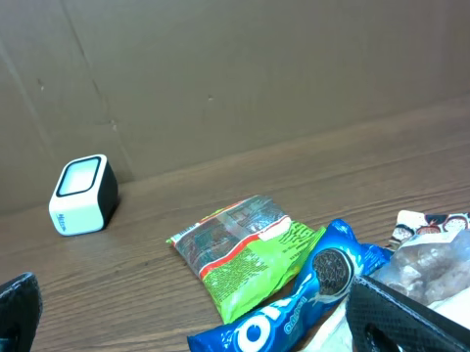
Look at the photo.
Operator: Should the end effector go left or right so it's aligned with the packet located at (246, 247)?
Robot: right
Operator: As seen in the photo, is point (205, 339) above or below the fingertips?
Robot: below
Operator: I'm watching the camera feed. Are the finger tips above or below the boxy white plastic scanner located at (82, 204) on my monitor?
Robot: below
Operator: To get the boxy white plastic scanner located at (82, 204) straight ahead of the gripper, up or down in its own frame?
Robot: down
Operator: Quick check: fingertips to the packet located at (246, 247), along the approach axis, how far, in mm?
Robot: 204
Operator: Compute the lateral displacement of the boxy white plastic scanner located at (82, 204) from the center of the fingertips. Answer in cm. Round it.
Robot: left by 17
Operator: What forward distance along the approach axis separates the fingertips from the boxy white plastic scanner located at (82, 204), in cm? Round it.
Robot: 36
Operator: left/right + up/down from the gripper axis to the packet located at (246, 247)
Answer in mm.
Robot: right by 56; down by 141
